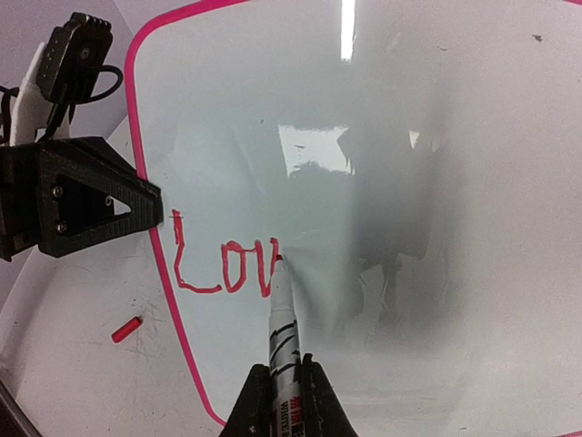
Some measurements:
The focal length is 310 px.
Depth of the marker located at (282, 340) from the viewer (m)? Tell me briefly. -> About 0.097 meters.
